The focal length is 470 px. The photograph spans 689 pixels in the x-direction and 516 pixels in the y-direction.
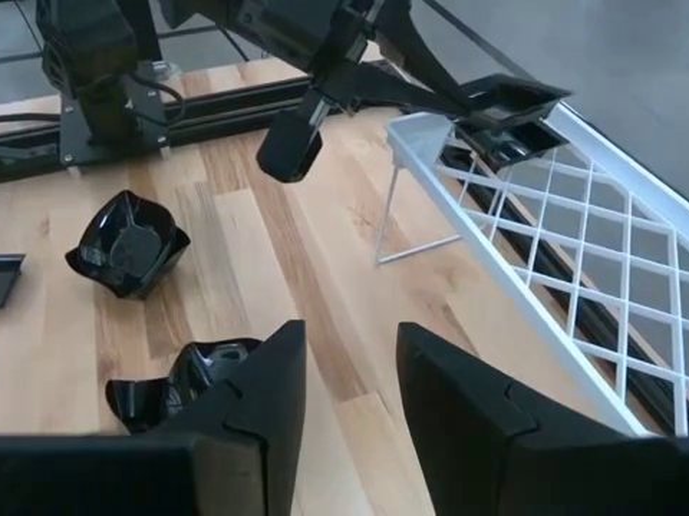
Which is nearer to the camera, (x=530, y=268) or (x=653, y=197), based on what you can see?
(x=530, y=268)

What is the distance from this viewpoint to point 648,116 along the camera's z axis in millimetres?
2365

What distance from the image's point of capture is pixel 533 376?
15.41 inches

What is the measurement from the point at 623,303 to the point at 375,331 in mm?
199

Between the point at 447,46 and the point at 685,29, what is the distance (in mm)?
1523

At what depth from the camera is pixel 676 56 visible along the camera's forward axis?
109.08 inches

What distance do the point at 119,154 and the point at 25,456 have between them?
22.22 inches

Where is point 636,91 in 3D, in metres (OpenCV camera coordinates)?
(1.513, -0.871, 2.521)

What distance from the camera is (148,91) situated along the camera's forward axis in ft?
1.907

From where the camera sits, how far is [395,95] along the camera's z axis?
11.62 inches

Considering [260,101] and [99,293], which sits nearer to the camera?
[99,293]

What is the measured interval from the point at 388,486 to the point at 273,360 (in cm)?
28.8

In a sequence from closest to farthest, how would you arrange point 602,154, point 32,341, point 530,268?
point 530,268
point 602,154
point 32,341

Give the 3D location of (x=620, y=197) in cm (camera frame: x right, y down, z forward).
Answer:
(18.9, -4.2, 33.3)

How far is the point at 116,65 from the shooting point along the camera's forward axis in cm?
46.4

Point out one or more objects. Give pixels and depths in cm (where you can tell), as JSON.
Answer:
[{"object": "rack", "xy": [566, 258]}, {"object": "mini plate", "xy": [508, 103], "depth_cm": 32.5}]

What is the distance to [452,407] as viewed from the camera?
2.97 inches

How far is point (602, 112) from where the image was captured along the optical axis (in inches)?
93.88
